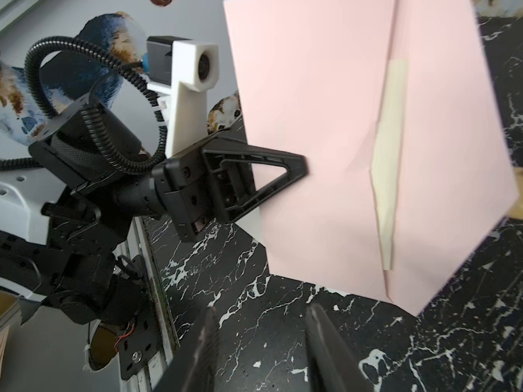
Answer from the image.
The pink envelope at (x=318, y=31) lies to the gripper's right.
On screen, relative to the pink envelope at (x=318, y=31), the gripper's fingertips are lower.
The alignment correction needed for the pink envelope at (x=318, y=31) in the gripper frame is 0.031 m to the right and 0.088 m up.
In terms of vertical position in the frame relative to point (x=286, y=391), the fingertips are further up.
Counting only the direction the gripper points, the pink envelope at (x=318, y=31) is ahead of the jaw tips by 0.108 m.
